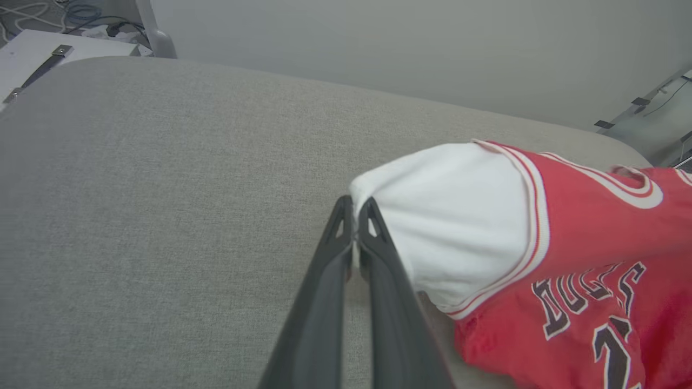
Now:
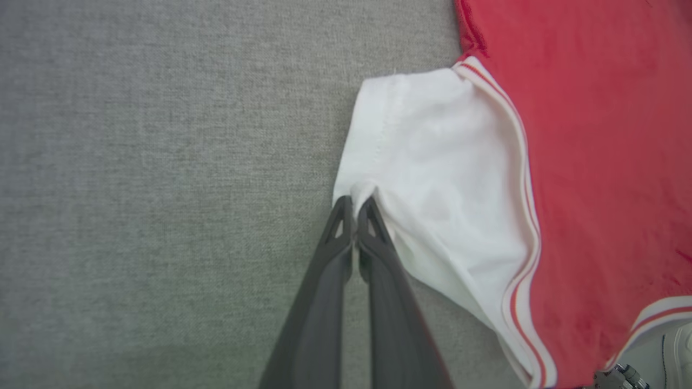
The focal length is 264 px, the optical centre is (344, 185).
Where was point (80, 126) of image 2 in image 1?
[211, 358]
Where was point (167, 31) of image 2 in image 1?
[259, 298]
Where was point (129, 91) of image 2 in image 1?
[238, 336]
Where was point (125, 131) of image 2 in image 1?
[233, 360]
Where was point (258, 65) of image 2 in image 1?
hidden
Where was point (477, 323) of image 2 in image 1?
out of view
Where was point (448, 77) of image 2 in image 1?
hidden
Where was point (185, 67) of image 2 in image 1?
[266, 320]
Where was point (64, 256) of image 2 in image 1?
out of view
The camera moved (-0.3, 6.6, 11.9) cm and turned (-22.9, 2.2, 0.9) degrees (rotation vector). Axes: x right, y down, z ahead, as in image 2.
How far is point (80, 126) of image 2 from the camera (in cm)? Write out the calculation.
Same point in image 1: (211, 358)
Lens distortion: too large to triangulate
Depth by eye ≈ 9.2 cm
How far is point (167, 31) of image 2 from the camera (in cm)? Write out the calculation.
Same point in image 1: (259, 298)
Lens distortion: small
With the camera's turn undone = (259, 298) rotated by (22.9, -2.2, -0.9) degrees = (256, 188)
Shift in y = 188 - 31 = 157 px
Pixels from centre = 188 - 185 = 3 px
Depth = (focal length * move down - pixels from centre * move ahead) / shift = (264 * 6.6 - 3 * 11.9) / 157 = (1742.4 - 35.7) / 157 = 1706.7 / 157 = 10.9 cm
